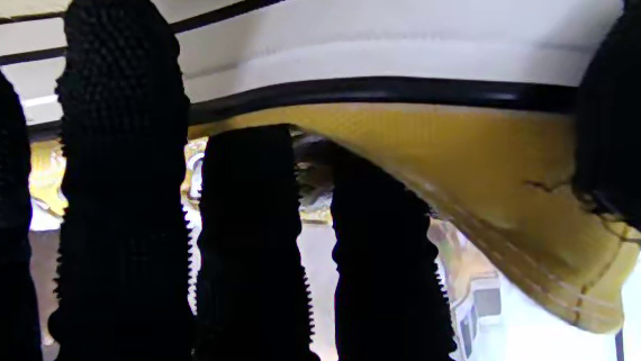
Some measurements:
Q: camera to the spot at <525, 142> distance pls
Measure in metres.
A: Close to 0.100 m.
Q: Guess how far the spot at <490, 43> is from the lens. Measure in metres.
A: Somewhere near 0.097 m.
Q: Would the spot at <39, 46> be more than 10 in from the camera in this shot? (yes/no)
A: no
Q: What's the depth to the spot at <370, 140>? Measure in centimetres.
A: The spot at <370, 140> sits about 10.3 cm away.
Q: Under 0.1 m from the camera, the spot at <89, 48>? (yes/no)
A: yes
